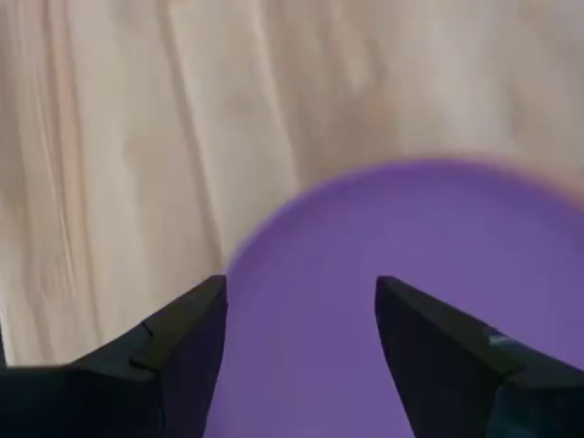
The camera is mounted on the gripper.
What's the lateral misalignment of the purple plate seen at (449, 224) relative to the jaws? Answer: 0.08m right
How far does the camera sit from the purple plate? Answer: About 0.20m
